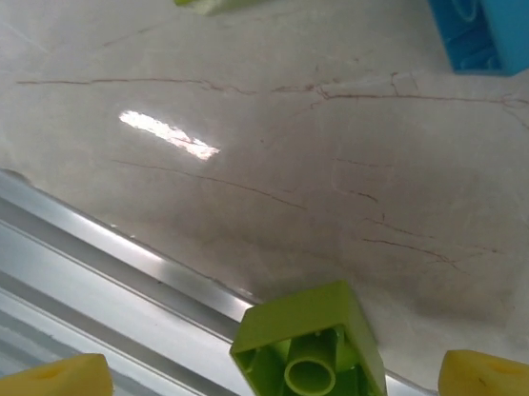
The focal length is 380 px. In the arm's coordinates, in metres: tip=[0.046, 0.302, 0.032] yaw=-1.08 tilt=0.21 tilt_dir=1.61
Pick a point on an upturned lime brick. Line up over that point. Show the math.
Upturned lime brick: pixel (310, 357)
Where the gripper would land: (276, 356)
Error right in the picture ≈ 0.008 m
Error up in the picture ≈ 0.000 m
Picture right, in the arm's axes = (cos(yaw), sin(yaw)) = (cos(-1.08), sin(-1.08)) = (0.471, -0.882)
Picture up, in the arm's axes = (-sin(yaw), cos(yaw)) = (0.882, 0.471)
Move = error right × picture right + error up × picture up = 0.008 × (0.471, -0.882) + 0.000 × (0.882, 0.471) = (0.004, -0.007) m
Goal = tip + move = (0.046, 0.302) + (0.004, -0.007) = (0.050, 0.295) m
Length of the move = √(0.004² + (-0.007)²) = 0.008 m
Lined up before the move (within 0.02 m)? 0.008 < 0.02, so yes
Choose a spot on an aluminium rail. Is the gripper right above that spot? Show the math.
Aluminium rail: pixel (81, 247)
Where the gripper would land: (276, 356)
Error right in the picture ≈ -0.069 m
Error up in the picture ≈ 0.018 m
Picture right, in the arm's axes = (cos(yaw), sin(yaw)) = (cos(-1.08), sin(-1.08)) = (0.471, -0.882)
Picture up, in the arm's axes = (-sin(yaw), cos(yaw)) = (0.882, 0.471)
Move = error right × picture right + error up × picture up = -0.069 × (0.471, -0.882) + 0.018 × (0.882, 0.471) = (-0.017, 0.069) m
Goal = tip + move = (0.046, 0.302) + (-0.017, 0.069) = (0.029, 0.371) m
Length of the move = √((-0.017)² + 0.069²) = 0.071 m
Lined up (within 0.02 m)? 0.071 ≥ 0.02, so no
